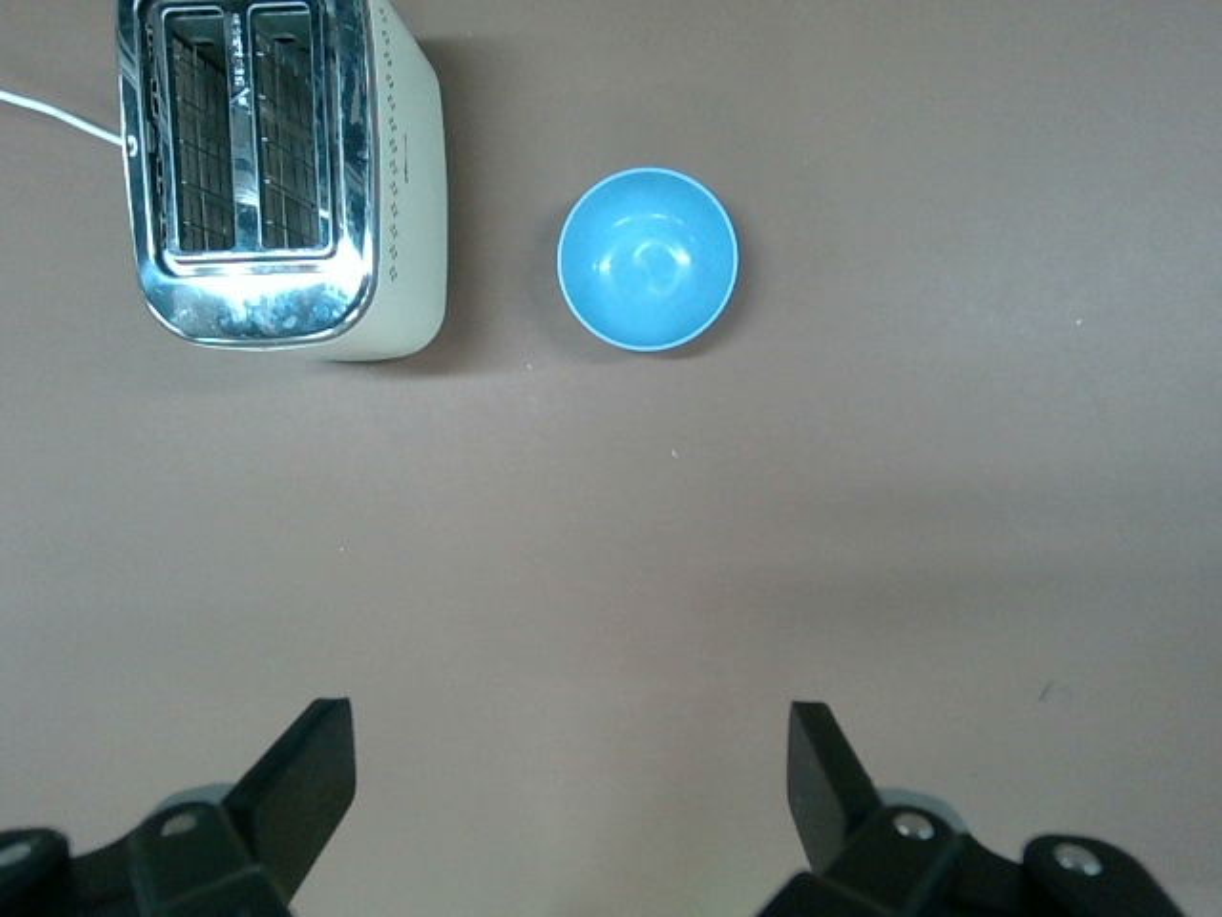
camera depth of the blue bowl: 23.4 in
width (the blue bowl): 5.4 in
